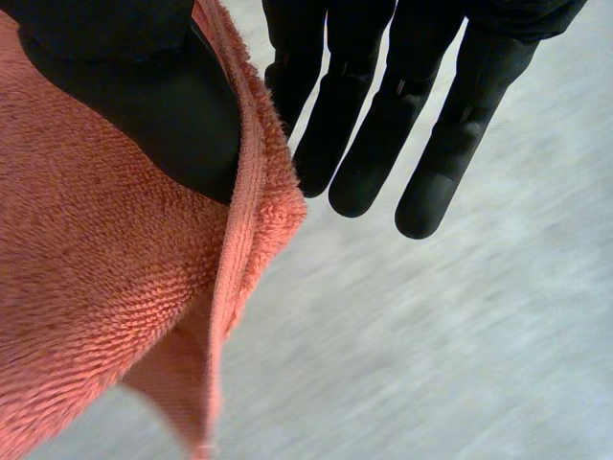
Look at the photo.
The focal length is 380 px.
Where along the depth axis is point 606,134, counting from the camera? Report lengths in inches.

29.8 inches

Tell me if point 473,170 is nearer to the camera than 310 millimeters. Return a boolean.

false

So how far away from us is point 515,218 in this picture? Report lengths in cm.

69.3 centimeters

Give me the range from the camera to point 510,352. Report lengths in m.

0.689 meters

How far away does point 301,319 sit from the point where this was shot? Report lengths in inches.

22.9 inches

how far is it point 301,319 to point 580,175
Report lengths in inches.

24.5 inches

